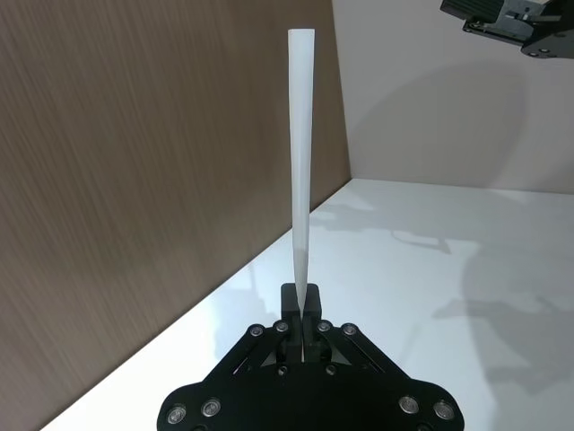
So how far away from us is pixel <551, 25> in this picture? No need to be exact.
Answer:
About 19 centimeters.
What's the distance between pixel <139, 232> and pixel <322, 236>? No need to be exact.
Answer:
About 32 centimeters.
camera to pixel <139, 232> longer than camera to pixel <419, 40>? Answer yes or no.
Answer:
No.
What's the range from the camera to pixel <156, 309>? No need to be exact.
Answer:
About 47 centimeters.
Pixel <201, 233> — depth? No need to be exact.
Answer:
About 52 centimeters.
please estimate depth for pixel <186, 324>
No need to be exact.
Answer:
About 48 centimeters.
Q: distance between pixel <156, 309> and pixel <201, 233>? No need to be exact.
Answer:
About 12 centimeters.
